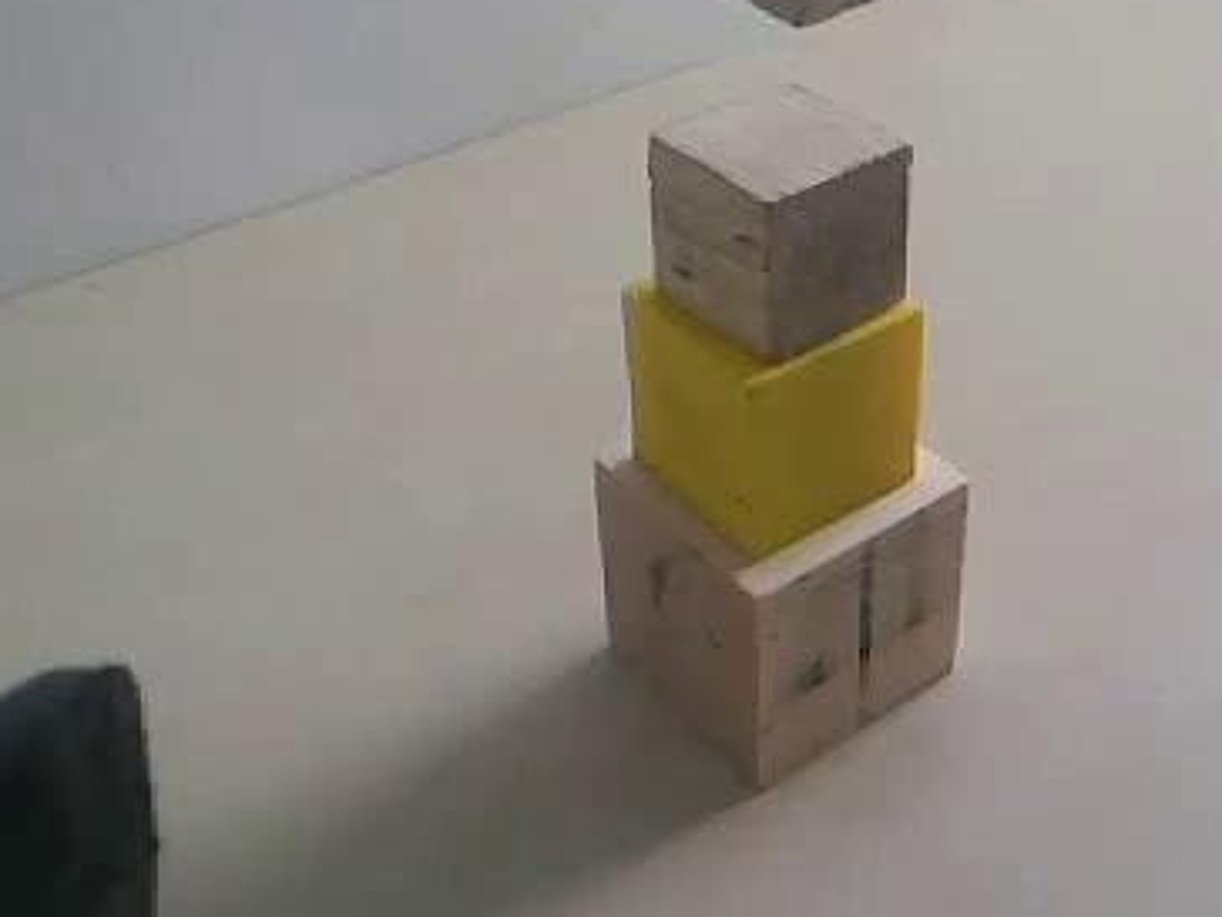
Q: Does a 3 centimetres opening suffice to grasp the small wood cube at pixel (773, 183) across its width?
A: no
